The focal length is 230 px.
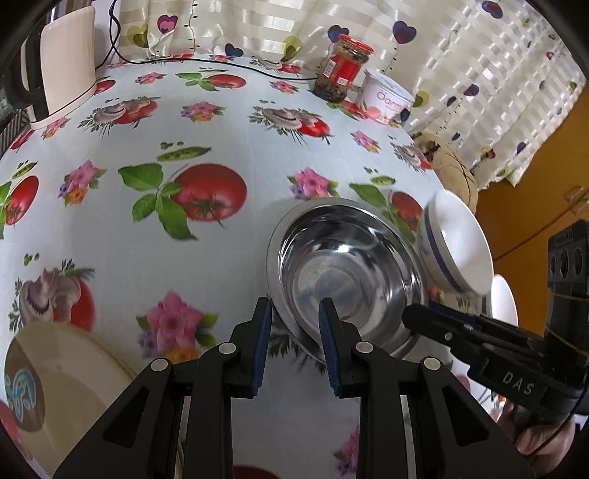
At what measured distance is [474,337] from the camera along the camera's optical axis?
8.6cm

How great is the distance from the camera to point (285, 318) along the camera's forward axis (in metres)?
0.120

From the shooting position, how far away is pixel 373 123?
0.374 metres

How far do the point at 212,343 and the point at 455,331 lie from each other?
15.3cm

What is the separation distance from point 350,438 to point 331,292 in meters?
0.124

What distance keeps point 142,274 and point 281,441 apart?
153 mm

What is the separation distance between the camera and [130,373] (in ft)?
0.337

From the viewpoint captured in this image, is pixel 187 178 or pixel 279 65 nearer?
pixel 187 178

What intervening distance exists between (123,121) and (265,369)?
308mm

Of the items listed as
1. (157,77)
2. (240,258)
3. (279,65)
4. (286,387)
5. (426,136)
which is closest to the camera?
(286,387)

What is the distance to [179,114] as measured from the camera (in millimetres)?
218

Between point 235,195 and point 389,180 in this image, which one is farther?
point 389,180

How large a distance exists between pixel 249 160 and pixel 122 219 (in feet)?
0.440

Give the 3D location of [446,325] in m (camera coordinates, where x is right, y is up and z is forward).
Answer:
(0.095, -0.048, 0.111)

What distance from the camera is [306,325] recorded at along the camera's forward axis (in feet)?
0.418

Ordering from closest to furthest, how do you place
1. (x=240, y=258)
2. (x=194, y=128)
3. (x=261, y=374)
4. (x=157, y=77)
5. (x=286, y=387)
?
(x=261, y=374), (x=286, y=387), (x=240, y=258), (x=194, y=128), (x=157, y=77)

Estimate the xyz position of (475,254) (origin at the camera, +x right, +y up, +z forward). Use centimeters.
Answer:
(20.7, -0.8, 19.5)

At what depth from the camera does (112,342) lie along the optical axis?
0.350ft

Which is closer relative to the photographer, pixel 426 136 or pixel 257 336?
pixel 257 336

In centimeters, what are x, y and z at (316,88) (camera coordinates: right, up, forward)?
(4.3, 29.2, 34.0)

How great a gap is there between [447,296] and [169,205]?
1.030 feet

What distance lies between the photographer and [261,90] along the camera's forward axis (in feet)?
0.988

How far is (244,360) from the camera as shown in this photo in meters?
0.073
